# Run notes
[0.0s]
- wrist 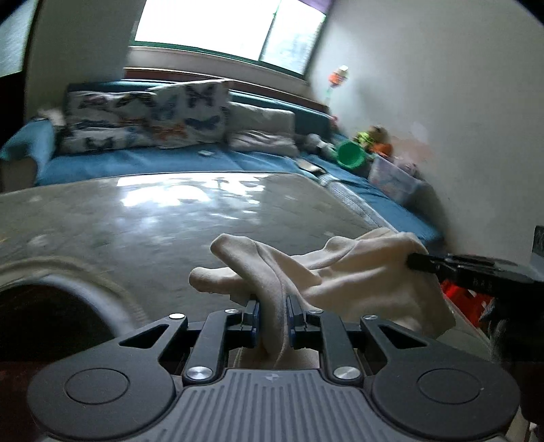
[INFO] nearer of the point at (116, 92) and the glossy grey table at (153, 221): The glossy grey table at (153, 221)
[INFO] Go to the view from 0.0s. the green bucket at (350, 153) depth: 6.5 feet
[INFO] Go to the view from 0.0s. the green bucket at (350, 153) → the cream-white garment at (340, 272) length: 6.6 feet
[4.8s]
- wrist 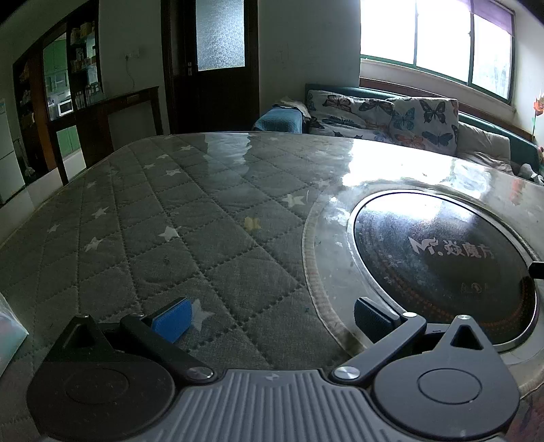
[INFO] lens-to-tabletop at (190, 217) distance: 0.8 feet
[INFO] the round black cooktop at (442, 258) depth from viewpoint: 0.7 feet
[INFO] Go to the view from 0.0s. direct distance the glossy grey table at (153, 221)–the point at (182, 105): 4.7 feet
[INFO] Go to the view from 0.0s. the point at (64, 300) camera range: 0.6 feet
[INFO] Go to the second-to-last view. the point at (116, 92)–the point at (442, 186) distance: 7.9 feet
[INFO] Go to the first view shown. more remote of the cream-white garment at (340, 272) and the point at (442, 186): The point at (442, 186)
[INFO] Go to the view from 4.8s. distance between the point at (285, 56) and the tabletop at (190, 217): 6.3 feet
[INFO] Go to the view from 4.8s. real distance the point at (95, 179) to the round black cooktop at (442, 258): 1.7 feet
